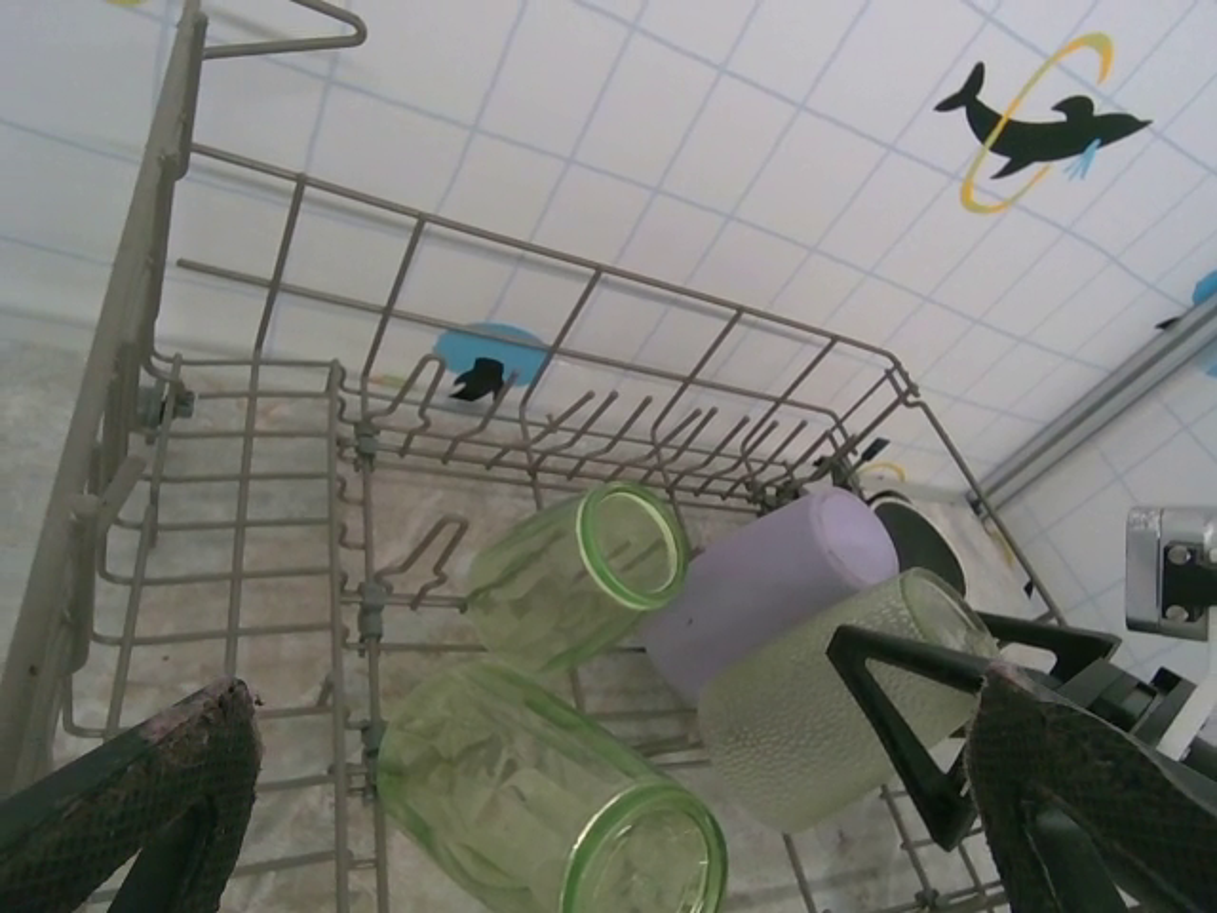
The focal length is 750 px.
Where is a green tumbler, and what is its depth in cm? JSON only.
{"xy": [594, 562], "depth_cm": 33.0}
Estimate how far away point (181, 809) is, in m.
0.079
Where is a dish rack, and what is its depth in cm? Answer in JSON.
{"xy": [175, 581], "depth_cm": 36.9}
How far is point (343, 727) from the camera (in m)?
0.321
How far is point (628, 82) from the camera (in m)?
0.435
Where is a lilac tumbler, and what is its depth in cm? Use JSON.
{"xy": [801, 560], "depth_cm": 35.4}
